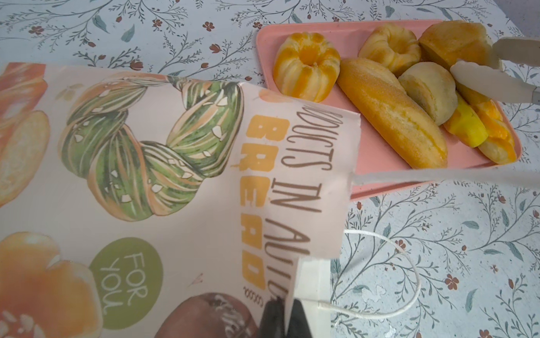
Distance from the spot at <277, 85> to the paper bag located at <95, 177> in centimetres? Round it. Write numbers in words. -> Twenty-seven centimetres.
How much distance separates the camera from the paper bag located at <95, 177> in centimetres? Round it. Write numbers in words. -> Fourteen centimetres.
What's the range from the camera to the spot at <404, 320> in centimetres? Round it. Write numbers in words. -> Twenty-nine centimetres.
camera to the spot at <262, 60> distance pls
Report lengths in centimetres. Round it. Write numbers in words. -> Thirty-eight centimetres.
Looking at this photo, would you say the spot at <264, 69> is nearer to the camera than the spot at <148, 258>? (Y/N) -> N.
how far away is the spot at <144, 69> from the camera in this shot
Report lengths in centimetres. Round it. Write numbers in words. -> Thirty-five centimetres.
Distance of the spot at <262, 60> relative to the spot at <404, 320> in centimetres? Round it. Write numbers in words. -> Thirty-six centimetres.
